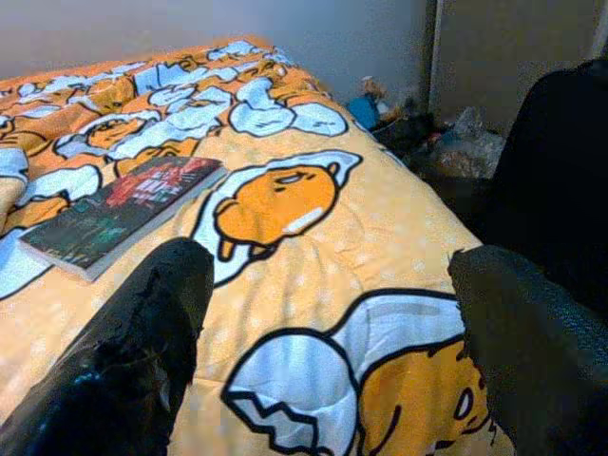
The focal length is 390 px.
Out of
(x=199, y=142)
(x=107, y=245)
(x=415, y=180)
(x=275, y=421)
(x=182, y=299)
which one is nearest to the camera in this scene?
(x=182, y=299)

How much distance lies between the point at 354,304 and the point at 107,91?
74.5cm

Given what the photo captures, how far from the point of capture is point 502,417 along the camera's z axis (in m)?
0.079

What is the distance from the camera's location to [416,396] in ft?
0.983

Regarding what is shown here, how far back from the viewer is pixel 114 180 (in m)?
0.497

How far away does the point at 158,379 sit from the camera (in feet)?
0.216

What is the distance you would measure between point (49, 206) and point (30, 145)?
264mm

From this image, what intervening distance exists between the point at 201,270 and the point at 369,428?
25.9 centimetres

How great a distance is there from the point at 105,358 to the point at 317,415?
0.847 ft

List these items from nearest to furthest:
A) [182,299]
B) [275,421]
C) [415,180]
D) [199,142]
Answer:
[182,299] → [275,421] → [415,180] → [199,142]

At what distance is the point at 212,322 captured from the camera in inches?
11.82

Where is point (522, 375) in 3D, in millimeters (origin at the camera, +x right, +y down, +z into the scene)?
(41, 29, 73)

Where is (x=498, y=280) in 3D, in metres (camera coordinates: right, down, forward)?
(0.041, 0.012, 0.082)

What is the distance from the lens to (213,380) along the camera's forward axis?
11.04 inches

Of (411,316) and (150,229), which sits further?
(150,229)

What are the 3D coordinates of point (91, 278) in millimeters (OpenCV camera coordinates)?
(-188, 48, 338)

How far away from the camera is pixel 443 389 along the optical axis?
304 millimetres

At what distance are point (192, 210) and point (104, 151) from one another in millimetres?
289

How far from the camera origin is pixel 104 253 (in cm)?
35.2

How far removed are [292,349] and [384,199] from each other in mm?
178

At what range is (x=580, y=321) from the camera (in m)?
0.065

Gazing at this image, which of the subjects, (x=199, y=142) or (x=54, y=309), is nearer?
(x=54, y=309)

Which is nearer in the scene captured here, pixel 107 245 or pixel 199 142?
pixel 107 245
